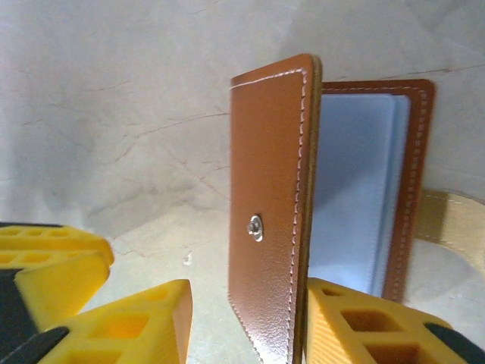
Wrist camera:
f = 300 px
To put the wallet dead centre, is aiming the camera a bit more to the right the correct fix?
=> Yes
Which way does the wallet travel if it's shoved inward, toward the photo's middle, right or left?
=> Left
